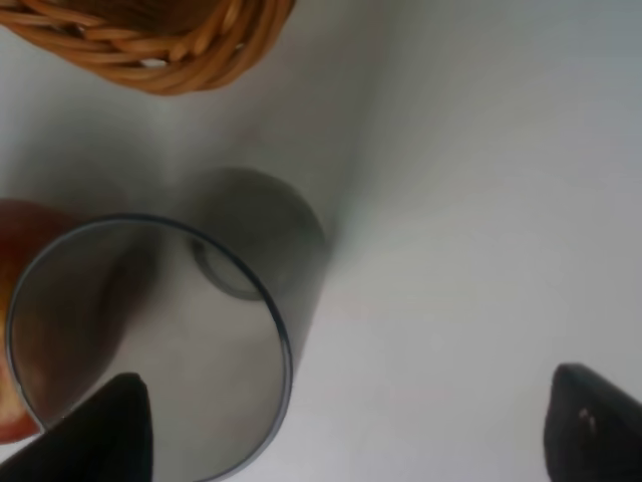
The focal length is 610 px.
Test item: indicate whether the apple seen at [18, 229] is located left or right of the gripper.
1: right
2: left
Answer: 2
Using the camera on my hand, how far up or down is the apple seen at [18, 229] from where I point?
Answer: up 0.7 cm
